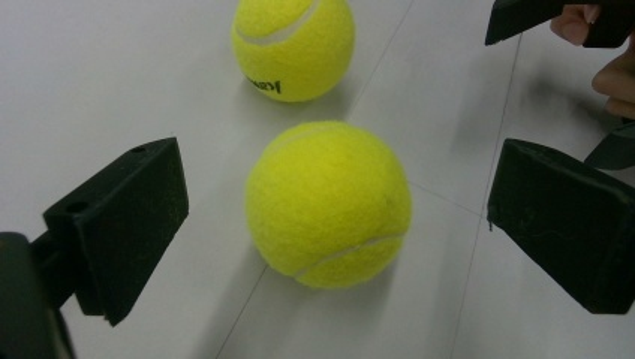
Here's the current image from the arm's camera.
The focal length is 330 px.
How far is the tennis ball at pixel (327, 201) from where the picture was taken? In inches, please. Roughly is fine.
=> The z-distance from the camera to the tennis ball at pixel (327, 201) is 4 in.
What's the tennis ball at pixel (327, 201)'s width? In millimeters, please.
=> The real width of the tennis ball at pixel (327, 201) is roughly 59 mm.
